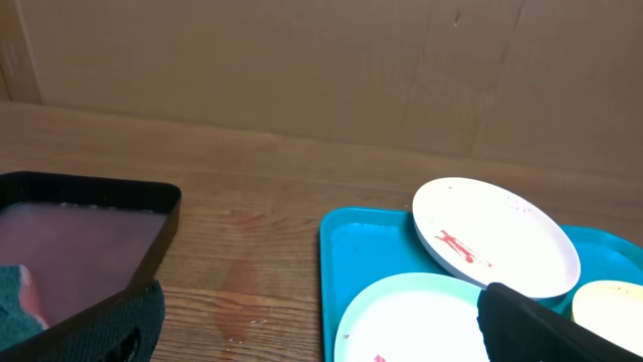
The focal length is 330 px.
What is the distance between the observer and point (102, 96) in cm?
58.9

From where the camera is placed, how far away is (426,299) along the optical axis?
0.990 ft

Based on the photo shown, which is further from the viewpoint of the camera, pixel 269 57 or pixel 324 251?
pixel 269 57

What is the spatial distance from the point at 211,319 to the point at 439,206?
0.300m

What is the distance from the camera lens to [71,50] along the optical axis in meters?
0.552

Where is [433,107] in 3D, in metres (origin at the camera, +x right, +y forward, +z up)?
(0.202, 0.594, 0.137)

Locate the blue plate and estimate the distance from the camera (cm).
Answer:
(412, 322), 28.4 cm

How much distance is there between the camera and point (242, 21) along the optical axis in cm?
52.8

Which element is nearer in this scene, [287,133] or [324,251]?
[324,251]

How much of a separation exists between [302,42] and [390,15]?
0.148 metres

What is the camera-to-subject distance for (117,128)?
0.543 m

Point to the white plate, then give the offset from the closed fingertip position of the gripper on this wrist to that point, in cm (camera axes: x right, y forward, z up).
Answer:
[498,236], offset (22.0, 30.9, -3.4)

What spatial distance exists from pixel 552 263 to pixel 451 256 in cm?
11.4

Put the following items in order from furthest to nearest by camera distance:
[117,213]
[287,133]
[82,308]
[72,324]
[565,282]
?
[287,133]
[117,213]
[565,282]
[82,308]
[72,324]

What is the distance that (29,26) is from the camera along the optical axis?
21.07 inches

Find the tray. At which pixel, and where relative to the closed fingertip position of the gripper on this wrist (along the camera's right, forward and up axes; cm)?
[363, 241], offset (4.7, 27.4, -3.4)

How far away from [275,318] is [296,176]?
0.786ft

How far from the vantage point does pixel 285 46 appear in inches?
21.51

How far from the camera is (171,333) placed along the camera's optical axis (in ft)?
0.827

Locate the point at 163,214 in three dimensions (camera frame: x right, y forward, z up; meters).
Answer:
(-0.177, 0.360, -0.036)
